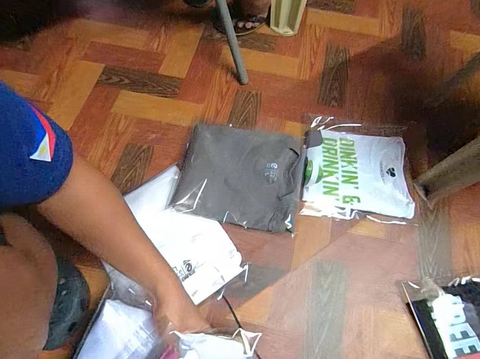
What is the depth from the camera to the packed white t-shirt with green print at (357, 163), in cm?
62.8
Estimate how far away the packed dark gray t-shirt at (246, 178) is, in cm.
59.8
